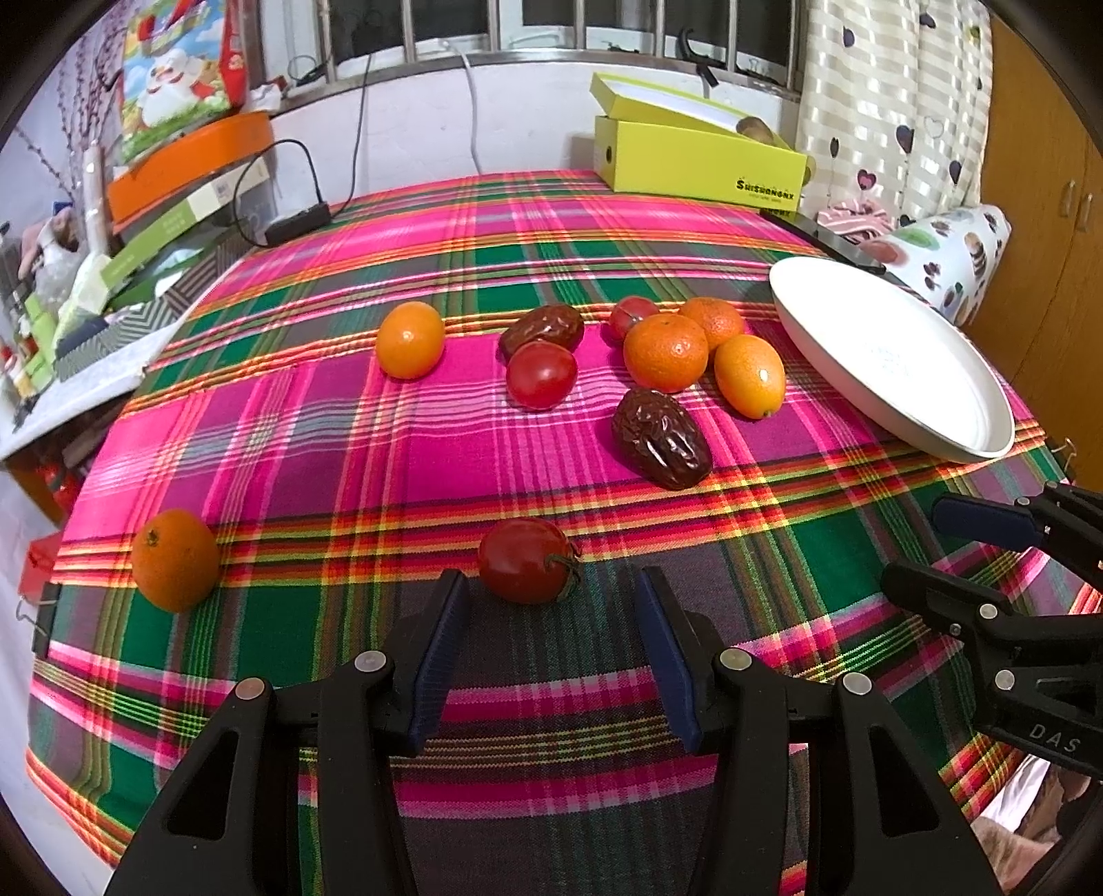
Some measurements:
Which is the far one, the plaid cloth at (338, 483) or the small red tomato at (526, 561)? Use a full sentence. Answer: When the plaid cloth at (338, 483) and the small red tomato at (526, 561) are compared by camera distance, the farther is the plaid cloth.
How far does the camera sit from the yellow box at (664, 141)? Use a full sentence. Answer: The camera sees the yellow box at (664, 141) at a depth of 37.7 centimetres.
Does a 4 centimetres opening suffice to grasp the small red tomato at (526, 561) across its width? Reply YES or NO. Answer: YES
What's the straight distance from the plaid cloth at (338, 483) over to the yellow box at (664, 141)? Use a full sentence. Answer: The segment joining the plaid cloth at (338, 483) and the yellow box at (664, 141) has a length of 49.9 centimetres.
